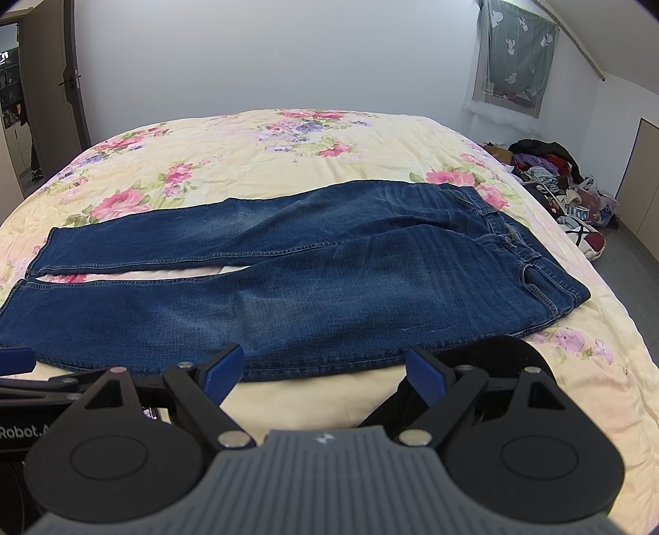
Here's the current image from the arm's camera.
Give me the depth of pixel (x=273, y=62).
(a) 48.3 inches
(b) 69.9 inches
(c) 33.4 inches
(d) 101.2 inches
b
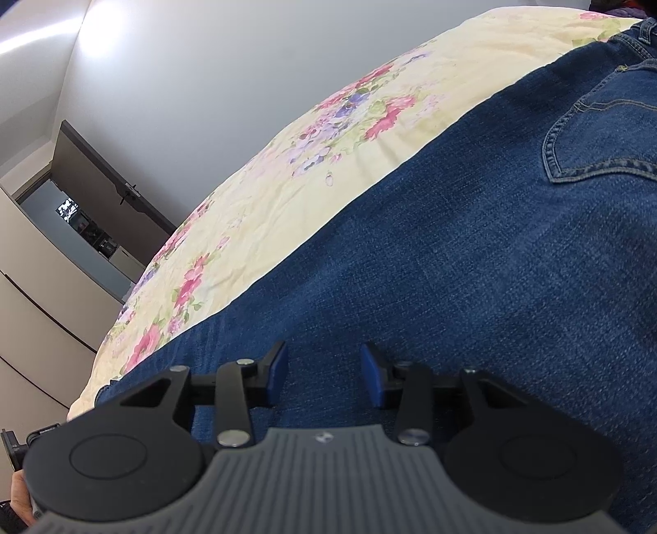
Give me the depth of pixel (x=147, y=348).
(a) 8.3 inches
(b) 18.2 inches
b
